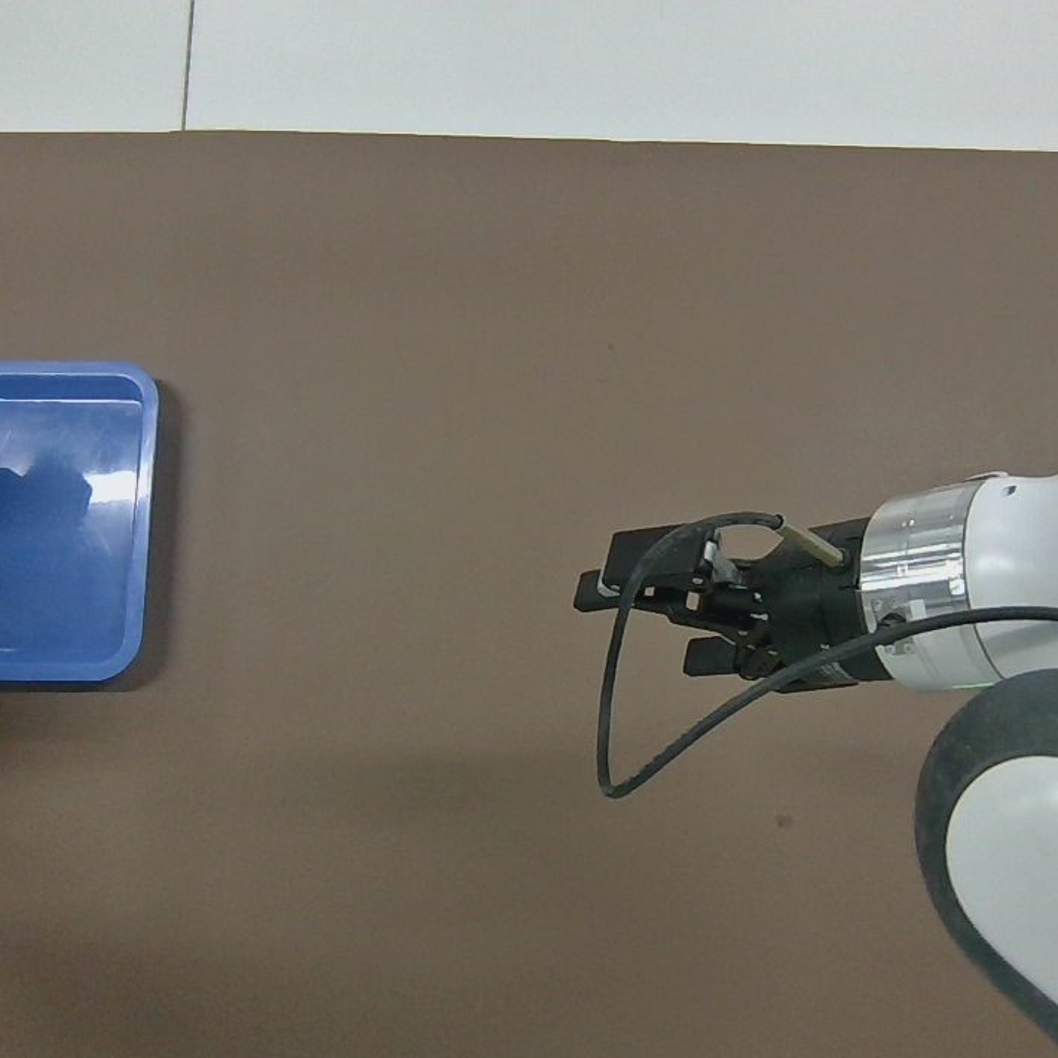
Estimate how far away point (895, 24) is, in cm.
96.3
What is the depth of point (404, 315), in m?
0.912
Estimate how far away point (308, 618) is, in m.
0.871
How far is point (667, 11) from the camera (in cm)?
95.9
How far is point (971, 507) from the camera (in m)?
0.415
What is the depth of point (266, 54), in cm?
93.7
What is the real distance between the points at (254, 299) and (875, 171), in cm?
57.5
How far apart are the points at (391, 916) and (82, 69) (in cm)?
81.1
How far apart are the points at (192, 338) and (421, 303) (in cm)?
20.2
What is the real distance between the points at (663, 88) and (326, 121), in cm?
31.1
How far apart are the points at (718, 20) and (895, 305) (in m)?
0.320
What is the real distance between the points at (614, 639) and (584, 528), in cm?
10.0
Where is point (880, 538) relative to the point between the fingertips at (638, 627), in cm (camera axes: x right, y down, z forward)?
9.8, -5.1, -14.6
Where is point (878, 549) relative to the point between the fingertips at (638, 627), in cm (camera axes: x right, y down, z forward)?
9.7, -4.7, -14.9
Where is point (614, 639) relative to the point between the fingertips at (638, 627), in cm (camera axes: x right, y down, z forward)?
-1.2, 3.6, 28.8
